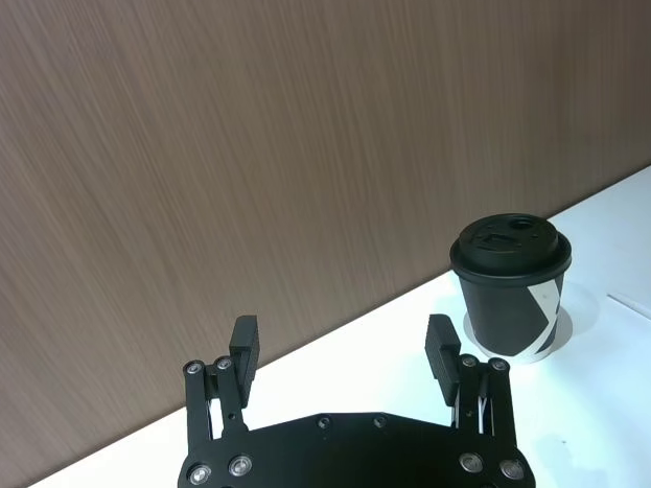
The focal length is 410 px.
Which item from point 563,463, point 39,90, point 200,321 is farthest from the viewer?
point 200,321

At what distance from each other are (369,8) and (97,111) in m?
0.243

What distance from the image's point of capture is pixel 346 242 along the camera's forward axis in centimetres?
42.7

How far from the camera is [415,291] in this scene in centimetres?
47.6

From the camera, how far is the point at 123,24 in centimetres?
29.3

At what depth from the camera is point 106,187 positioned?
0.320 m

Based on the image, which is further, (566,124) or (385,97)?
(566,124)

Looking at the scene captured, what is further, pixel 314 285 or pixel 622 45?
pixel 622 45

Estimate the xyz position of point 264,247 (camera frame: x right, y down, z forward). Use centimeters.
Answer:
(-5.7, 0.3, 39.0)

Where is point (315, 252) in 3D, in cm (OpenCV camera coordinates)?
(-1.0, 0.8, 41.5)

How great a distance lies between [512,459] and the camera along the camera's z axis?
4.49 inches

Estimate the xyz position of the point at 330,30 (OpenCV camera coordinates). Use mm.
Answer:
(5, -185, 356)

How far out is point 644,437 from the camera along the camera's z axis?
26.0 cm

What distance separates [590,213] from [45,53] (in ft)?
1.933

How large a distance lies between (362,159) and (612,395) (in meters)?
0.282

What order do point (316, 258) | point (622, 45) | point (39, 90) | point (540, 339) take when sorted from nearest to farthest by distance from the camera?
1. point (39, 90)
2. point (540, 339)
3. point (316, 258)
4. point (622, 45)

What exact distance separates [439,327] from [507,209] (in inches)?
15.47

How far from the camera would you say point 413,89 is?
40.6cm

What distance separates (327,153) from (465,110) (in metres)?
0.167

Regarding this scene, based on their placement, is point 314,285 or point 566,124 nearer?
point 314,285

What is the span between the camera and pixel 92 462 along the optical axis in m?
0.368

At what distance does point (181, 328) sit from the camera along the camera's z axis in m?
0.380

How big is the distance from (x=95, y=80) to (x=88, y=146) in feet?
0.157
